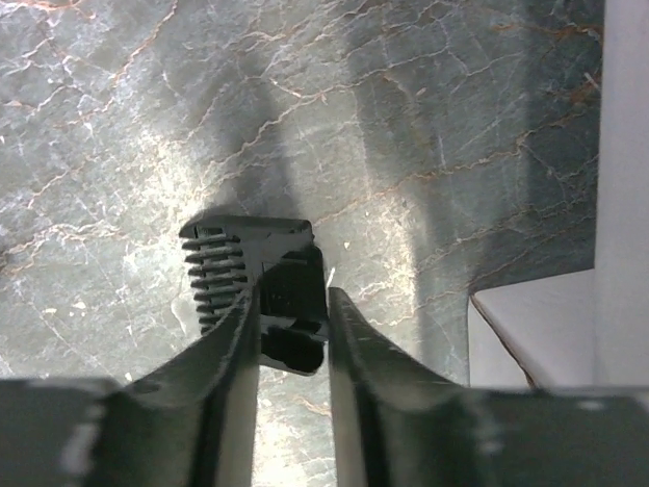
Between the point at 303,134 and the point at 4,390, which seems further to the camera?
the point at 303,134

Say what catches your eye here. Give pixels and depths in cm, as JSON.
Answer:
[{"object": "black comb attachment", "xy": [254, 266], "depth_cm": 14.4}]

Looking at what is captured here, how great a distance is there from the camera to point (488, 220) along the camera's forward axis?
0.514 ft

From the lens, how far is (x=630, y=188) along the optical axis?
7.8 centimetres

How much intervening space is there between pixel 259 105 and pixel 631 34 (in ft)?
0.300

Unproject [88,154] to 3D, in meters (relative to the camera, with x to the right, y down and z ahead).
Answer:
(-0.072, -0.027, 0.133)

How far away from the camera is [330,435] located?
18.6 centimetres

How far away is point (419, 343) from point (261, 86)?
0.109m

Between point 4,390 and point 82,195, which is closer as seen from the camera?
point 4,390

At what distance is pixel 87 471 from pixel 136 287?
12.9 centimetres

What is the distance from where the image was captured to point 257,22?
4.92 inches

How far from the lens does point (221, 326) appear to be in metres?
0.106

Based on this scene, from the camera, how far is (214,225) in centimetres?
14.3

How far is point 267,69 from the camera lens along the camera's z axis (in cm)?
13.0

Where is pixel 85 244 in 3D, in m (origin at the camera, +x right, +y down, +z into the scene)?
(-0.078, 0.000, 0.143)

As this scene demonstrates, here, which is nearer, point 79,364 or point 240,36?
point 240,36

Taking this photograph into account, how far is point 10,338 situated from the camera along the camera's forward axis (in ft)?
0.500

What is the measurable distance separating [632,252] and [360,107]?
0.083m
